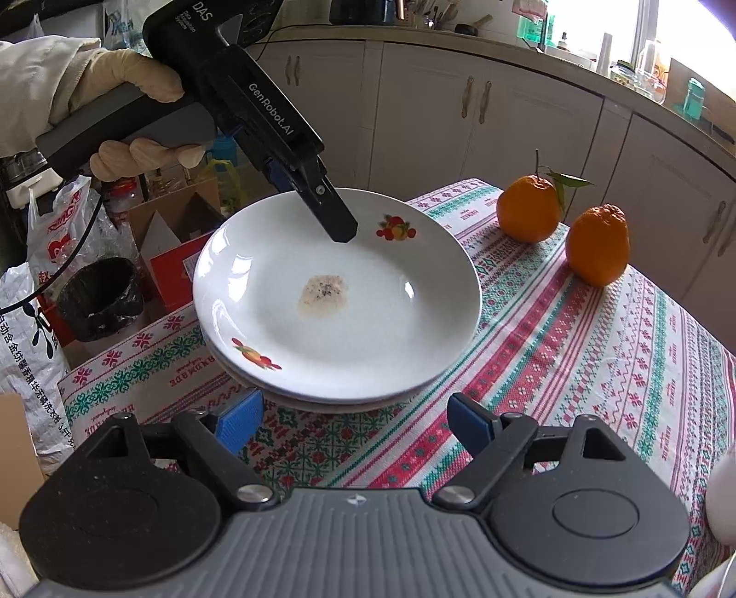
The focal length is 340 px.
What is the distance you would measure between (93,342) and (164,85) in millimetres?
792

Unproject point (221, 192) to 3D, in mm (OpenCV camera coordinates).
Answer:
(-491, -451, 1129)

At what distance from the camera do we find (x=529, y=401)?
214 millimetres

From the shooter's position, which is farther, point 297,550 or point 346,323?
point 346,323

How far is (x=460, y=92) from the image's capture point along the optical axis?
86.0cm

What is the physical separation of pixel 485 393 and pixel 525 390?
34mm

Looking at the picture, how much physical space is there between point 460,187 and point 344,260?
0.968 feet

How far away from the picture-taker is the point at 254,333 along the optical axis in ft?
0.633

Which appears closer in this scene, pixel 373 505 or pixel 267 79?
pixel 373 505

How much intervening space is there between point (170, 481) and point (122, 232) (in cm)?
113.3

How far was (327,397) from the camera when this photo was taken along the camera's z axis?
150 millimetres

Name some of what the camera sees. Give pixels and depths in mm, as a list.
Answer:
- worktop (599, 369): 239 mm
- plate (369, 293): 245 mm

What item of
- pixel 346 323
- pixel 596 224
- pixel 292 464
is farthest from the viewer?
pixel 596 224

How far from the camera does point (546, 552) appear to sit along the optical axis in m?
0.037

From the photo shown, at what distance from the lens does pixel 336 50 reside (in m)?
1.020

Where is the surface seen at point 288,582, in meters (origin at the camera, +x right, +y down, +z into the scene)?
(-0.009, 0.036, 0.035)

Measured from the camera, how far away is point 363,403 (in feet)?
0.498

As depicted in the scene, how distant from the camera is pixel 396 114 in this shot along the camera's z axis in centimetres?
105.2
